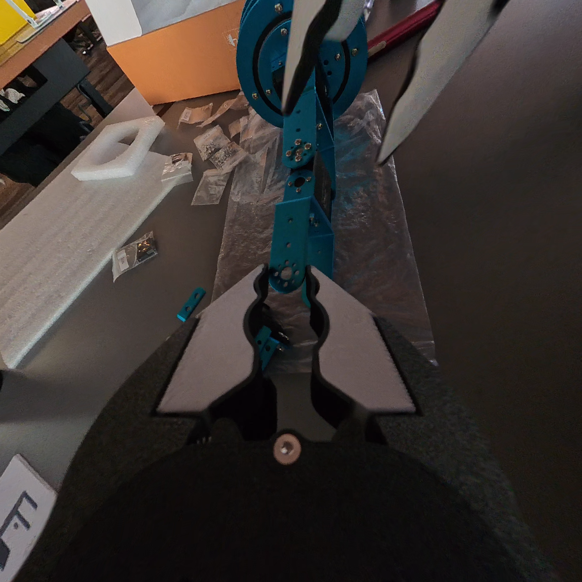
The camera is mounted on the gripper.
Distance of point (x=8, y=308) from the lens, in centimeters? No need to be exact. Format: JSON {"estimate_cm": 31}
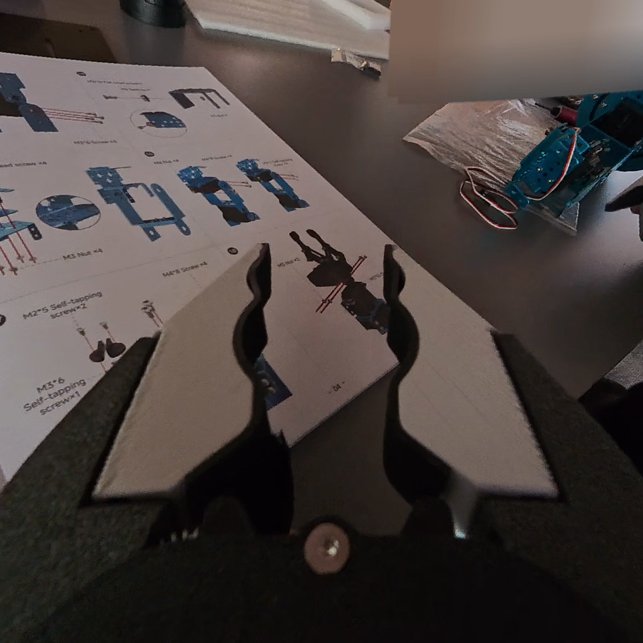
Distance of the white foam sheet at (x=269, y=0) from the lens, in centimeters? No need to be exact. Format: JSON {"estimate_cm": 48}
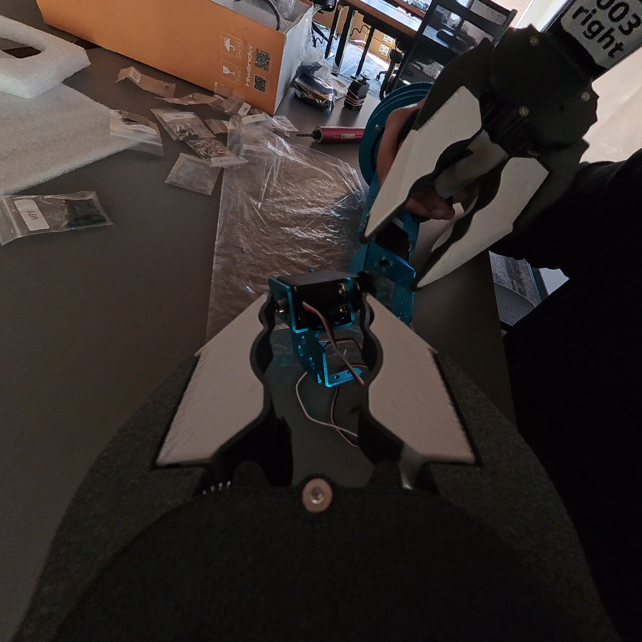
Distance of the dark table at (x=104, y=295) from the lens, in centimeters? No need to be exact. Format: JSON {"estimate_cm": 18}
